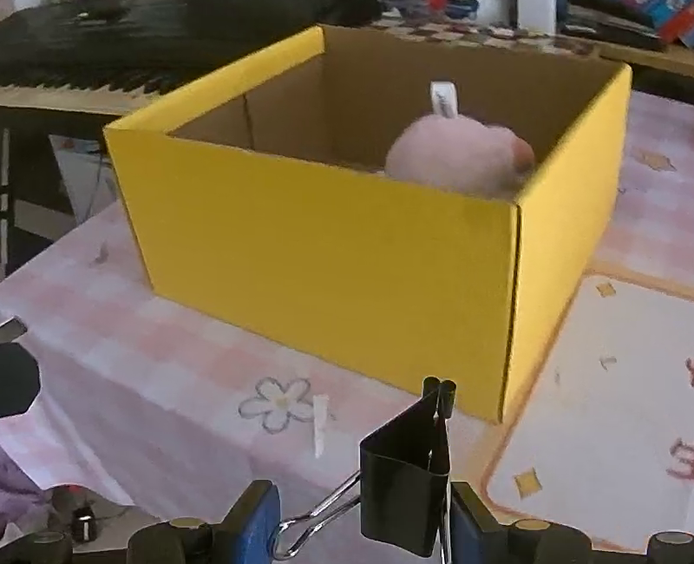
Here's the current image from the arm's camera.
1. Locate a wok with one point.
not in view
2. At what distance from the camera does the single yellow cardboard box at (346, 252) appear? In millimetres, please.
289
